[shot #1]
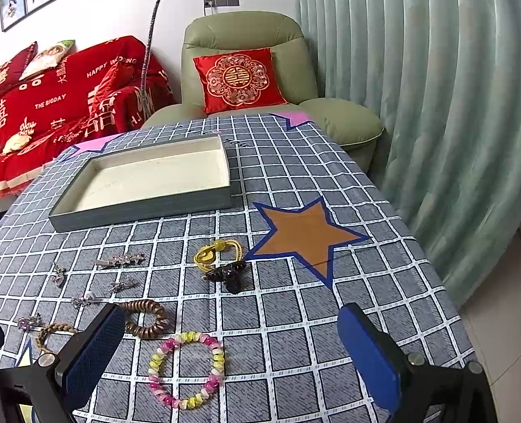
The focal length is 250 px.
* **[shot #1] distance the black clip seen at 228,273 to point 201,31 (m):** 1.509
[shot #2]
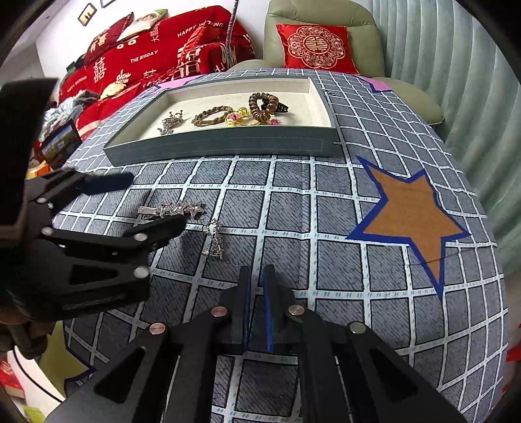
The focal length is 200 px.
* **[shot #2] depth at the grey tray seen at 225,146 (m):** 0.197
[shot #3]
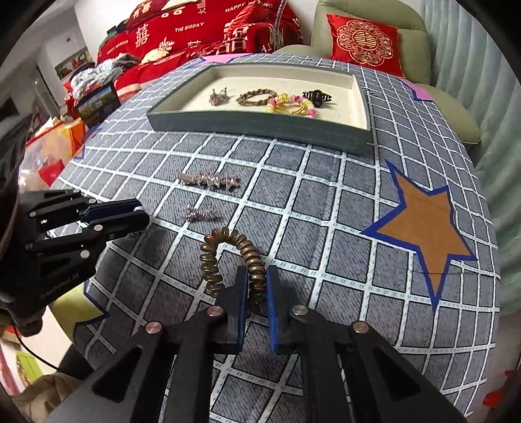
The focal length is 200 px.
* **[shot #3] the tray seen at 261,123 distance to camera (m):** 0.200
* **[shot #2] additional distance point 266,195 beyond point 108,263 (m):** 0.088
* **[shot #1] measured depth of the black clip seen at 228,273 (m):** 0.244
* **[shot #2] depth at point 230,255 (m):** 0.142
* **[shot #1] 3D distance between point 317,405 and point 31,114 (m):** 2.279
